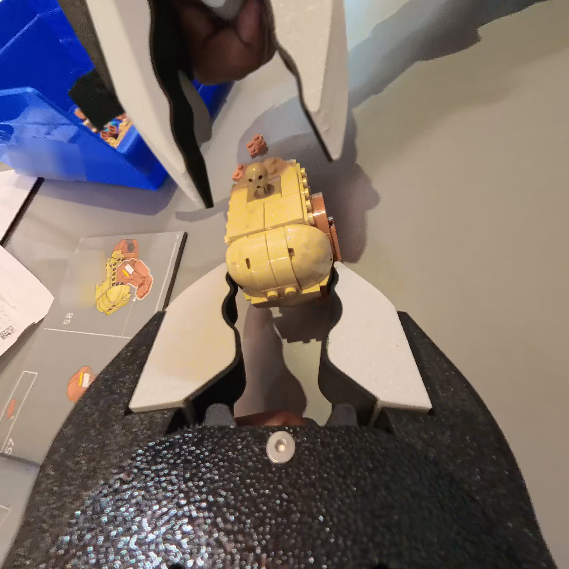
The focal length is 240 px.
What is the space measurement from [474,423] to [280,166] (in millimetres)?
116

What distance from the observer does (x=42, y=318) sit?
223 millimetres

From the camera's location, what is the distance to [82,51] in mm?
340

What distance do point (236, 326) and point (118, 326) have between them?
0.10 meters

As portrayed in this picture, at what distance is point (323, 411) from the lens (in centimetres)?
13.4

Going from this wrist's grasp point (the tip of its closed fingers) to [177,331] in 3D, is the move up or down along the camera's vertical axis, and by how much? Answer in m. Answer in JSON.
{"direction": "down", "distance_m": 0.027}

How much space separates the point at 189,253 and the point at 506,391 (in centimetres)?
22.2

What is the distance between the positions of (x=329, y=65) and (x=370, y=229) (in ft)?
0.33

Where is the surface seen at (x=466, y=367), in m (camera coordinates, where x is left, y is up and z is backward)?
(-0.094, -0.043, -0.124)

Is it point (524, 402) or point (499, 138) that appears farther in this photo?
point (499, 138)

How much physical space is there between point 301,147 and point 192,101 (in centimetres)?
10.5

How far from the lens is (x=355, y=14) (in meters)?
0.26

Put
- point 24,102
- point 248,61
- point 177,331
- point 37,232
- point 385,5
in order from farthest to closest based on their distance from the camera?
point 37,232
point 385,5
point 24,102
point 248,61
point 177,331

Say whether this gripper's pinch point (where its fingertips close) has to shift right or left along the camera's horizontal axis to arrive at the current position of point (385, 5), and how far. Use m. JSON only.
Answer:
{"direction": "right", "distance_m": 0.106}

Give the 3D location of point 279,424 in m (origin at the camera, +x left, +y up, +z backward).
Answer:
(0.003, -0.081, -0.137)

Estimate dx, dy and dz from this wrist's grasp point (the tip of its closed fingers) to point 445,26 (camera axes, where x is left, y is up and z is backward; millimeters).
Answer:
(-146, 222, -73)

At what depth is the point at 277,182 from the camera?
0.356ft

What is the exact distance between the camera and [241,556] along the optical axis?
37 mm

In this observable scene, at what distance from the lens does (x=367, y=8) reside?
256 millimetres

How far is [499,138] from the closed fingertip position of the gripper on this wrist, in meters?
0.17

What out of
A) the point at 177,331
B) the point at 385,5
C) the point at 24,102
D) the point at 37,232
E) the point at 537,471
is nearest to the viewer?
the point at 177,331

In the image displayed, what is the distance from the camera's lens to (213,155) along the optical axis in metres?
0.24

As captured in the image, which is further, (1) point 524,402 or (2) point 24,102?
(2) point 24,102

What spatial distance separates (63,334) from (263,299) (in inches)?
8.03

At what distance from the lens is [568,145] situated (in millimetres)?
149

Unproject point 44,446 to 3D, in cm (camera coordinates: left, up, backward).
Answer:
(17.0, -11.4, -16.9)

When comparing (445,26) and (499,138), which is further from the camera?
(445,26)
